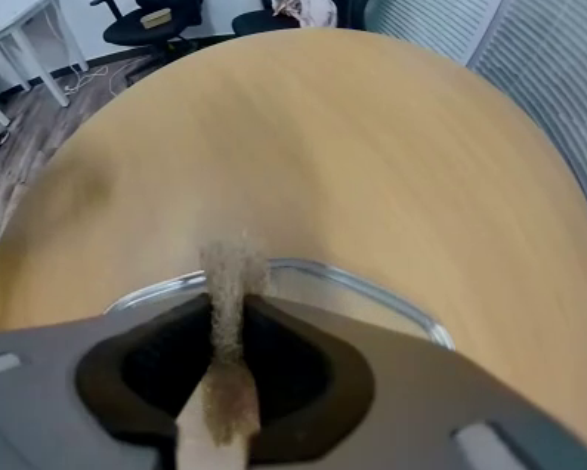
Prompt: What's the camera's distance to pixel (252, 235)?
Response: Roughly 16.8 cm.

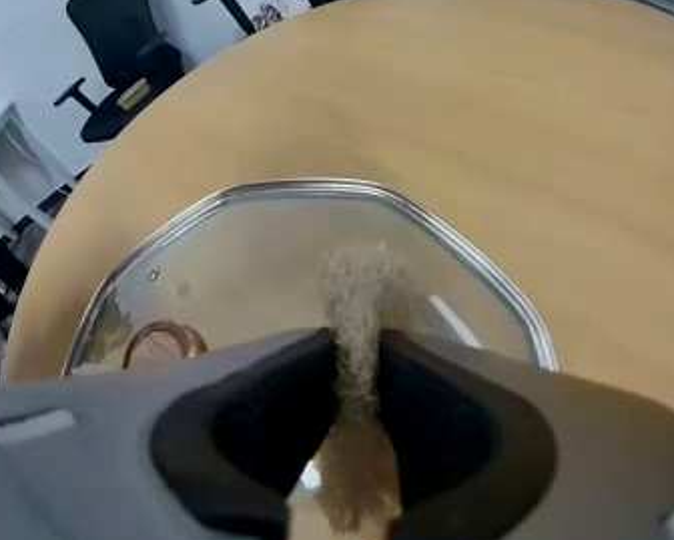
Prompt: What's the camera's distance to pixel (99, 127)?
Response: Roughly 111.3 cm.

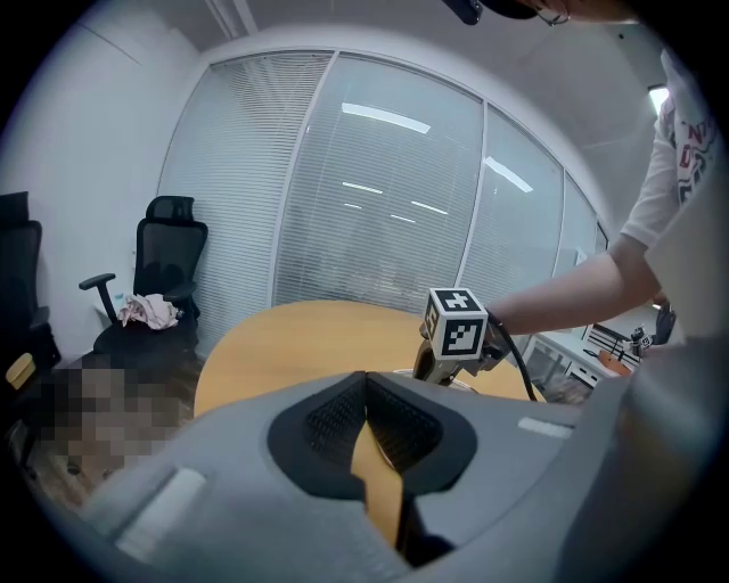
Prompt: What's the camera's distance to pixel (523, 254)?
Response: Roughly 104.4 cm.

